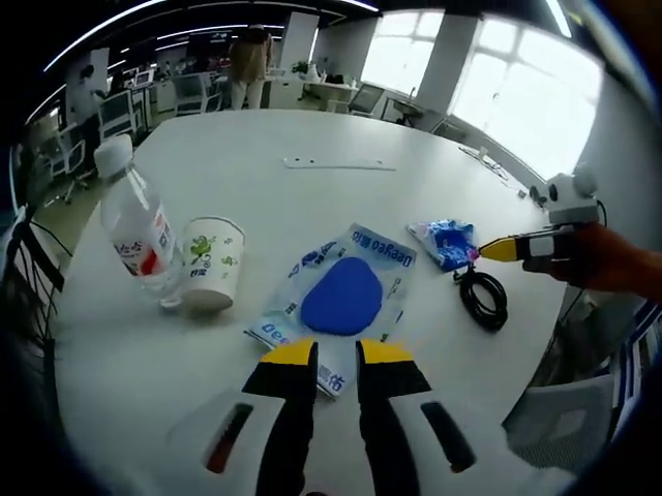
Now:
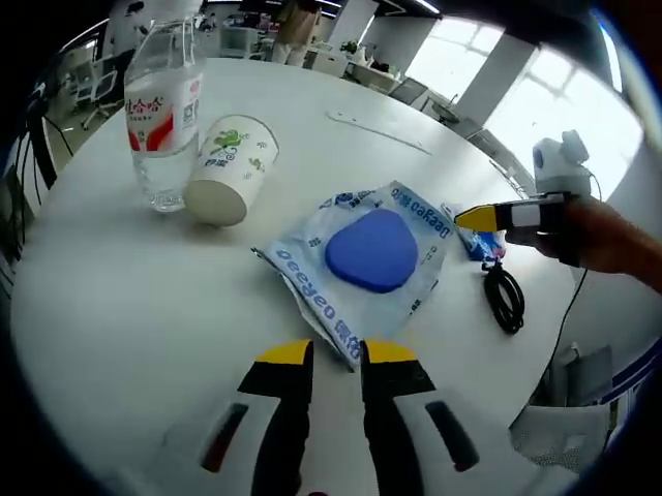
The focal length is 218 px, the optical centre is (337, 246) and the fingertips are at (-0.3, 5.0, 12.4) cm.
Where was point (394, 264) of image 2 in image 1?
[361, 306]
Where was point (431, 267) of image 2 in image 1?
[397, 298]
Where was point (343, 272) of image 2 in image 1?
[319, 326]
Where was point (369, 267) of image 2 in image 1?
[340, 315]
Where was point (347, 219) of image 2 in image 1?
[315, 277]
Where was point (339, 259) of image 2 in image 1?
[313, 317]
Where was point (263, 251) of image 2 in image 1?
[252, 330]
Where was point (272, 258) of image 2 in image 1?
[260, 334]
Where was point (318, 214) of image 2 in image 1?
[289, 282]
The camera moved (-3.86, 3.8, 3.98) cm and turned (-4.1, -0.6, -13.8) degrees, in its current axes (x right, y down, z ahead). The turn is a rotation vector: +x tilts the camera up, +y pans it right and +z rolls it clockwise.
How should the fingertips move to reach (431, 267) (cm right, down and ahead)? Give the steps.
Match in image 1: (397, 298)
Lens distortion: too large to triangulate
Estimated depth ≈ 21.0 cm
Right of the camera ≈ 9.7 cm
Down from the camera ≈ 2.2 cm
From the fingertips = (right, down, depth) − fingertips = (9.7, 2.2, 21.0) − (-0.3, 5.0, 12.4) = (10.0, -2.8, 8.6) cm
Between the fingers? no
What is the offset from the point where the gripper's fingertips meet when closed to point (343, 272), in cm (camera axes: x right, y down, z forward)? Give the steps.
Match in image 1: (319, 326)
Lens distortion: too large to triangulate
Estimated depth ≈ 16.7 cm
Right of the camera = (x − centre x) × depth ÷ focal length = (343 − 337) × 16.7 ÷ 218 = 0.5 cm
Down from the camera = (y − centre y) × depth ÷ focal length = (272 − 246) × 16.7 ÷ 218 = 2.0 cm
From the fingertips = (right, down, depth) − fingertips = (0.5, 2.0, 16.7) − (-0.3, 5.0, 12.4) = (0.8, -3.0, 4.3) cm
Between the fingers? no
